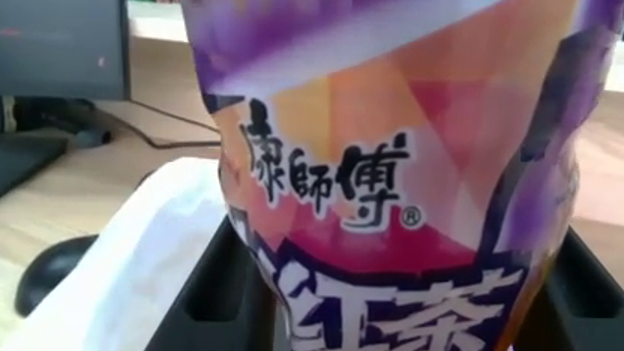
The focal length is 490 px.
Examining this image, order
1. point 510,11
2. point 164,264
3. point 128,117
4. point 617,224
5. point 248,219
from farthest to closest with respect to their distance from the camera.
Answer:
point 128,117
point 617,224
point 164,264
point 248,219
point 510,11

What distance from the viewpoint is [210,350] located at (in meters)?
0.075

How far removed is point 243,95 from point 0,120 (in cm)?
70.6

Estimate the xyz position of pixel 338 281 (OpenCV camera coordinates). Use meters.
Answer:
(0.004, 0.015, 0.070)

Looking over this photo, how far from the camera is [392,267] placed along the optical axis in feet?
0.221

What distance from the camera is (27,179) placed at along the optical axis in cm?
56.6

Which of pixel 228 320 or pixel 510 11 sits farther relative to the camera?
pixel 228 320

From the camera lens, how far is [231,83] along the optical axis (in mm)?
63

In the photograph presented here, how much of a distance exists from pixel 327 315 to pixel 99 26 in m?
0.487

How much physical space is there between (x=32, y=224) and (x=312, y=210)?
1.624 ft

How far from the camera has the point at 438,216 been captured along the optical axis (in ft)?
0.207

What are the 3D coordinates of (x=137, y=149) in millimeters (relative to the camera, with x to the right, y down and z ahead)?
(-221, -33, 645)

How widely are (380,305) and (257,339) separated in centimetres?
2.3

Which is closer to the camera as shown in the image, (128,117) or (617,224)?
(617,224)

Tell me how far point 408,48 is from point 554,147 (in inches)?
0.97

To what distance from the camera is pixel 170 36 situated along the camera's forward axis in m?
0.500

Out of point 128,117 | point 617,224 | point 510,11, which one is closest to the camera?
point 510,11

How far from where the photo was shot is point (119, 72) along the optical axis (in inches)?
19.41

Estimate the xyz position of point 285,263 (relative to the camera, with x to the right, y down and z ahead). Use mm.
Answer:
(-4, 13, 73)

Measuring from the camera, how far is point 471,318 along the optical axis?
2.87 inches

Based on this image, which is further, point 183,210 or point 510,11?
point 183,210

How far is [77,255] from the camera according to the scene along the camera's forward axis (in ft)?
1.242

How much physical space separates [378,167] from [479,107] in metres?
0.014
